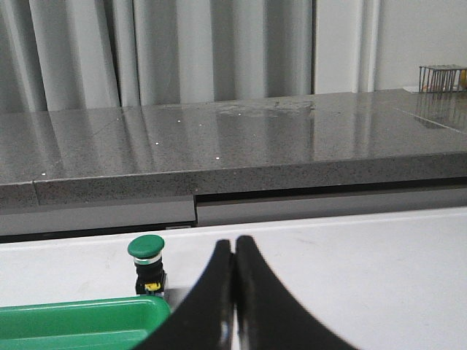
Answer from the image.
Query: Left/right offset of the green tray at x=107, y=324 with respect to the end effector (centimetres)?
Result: left 13.1 cm
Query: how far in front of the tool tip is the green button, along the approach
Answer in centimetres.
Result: 22.7 cm
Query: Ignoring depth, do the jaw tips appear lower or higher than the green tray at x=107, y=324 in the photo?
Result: higher
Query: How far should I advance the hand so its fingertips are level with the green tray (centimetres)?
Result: 19.2 cm
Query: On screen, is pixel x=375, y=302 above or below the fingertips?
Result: below
